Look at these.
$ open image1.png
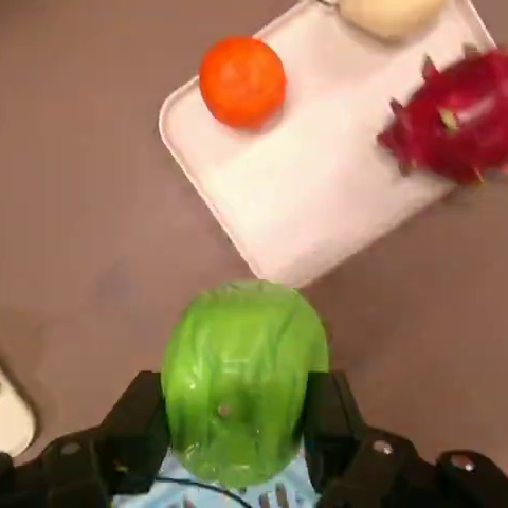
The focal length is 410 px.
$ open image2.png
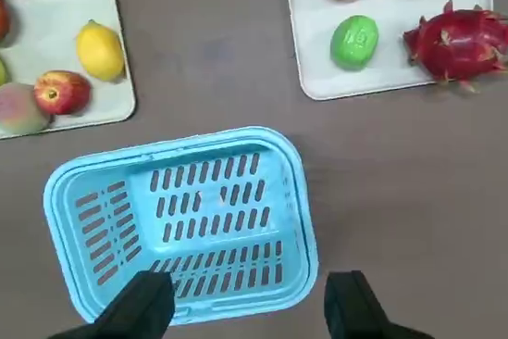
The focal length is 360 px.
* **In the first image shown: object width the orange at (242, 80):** 7 cm
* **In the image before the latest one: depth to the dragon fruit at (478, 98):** 31 cm
